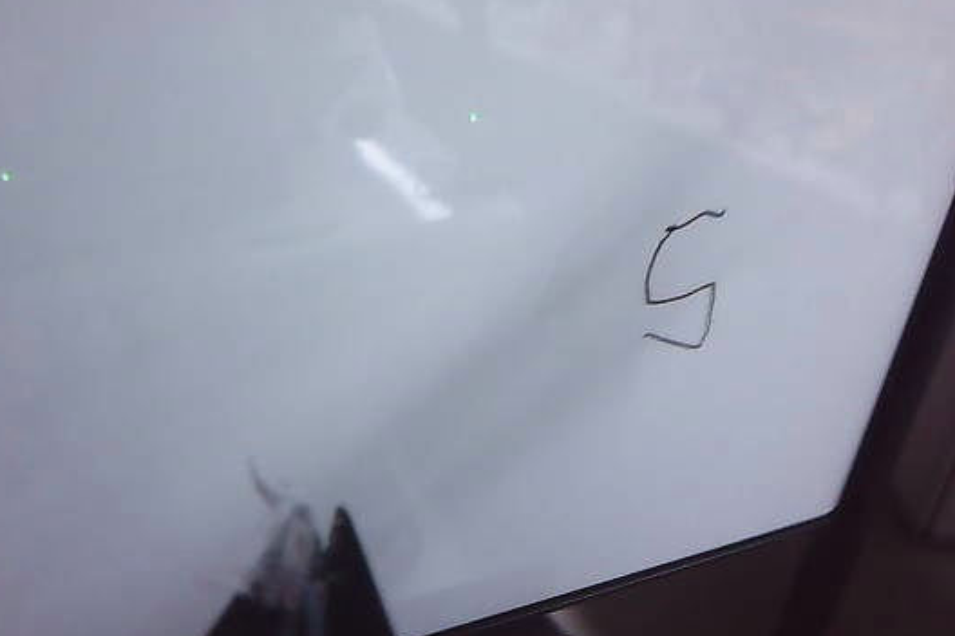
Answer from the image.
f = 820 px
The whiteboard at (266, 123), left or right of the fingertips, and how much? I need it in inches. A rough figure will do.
2 left
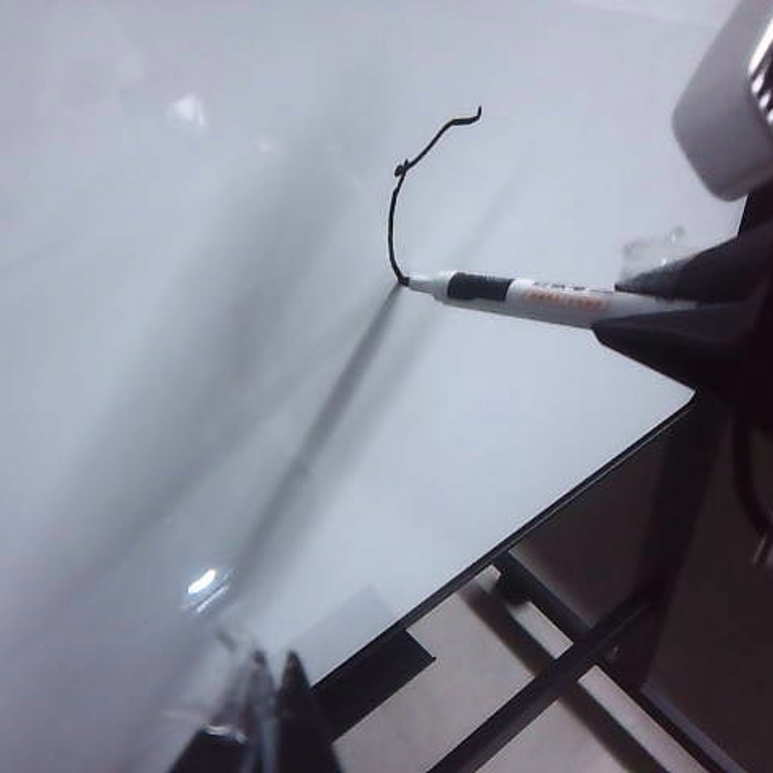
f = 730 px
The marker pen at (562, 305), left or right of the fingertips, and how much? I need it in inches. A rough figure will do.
3 right
